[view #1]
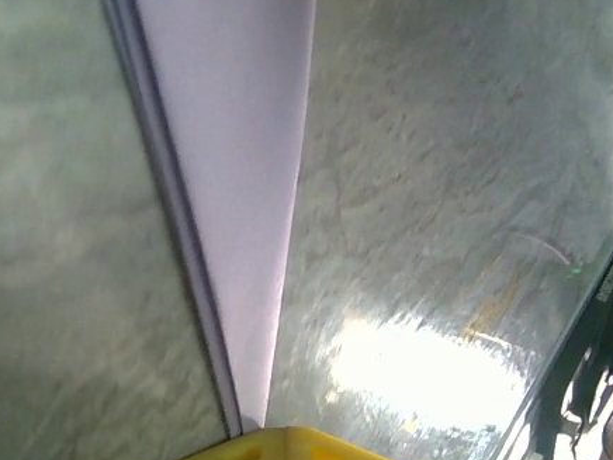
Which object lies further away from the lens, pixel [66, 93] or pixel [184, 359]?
Pixel [184, 359]
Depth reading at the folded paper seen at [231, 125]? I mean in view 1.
Roughly 71 millimetres
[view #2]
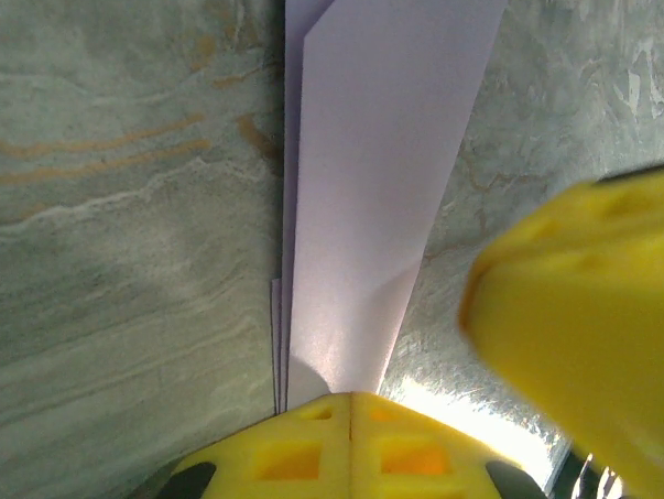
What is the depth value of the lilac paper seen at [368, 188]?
Roughly 88 millimetres
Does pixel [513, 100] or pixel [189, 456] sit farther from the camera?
Pixel [513, 100]
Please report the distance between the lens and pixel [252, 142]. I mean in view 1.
Roughly 74 millimetres
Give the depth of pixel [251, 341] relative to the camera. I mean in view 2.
Roughly 75 millimetres
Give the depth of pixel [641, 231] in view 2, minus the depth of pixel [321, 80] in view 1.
-21 millimetres
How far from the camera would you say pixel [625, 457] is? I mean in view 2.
Roughly 53 millimetres
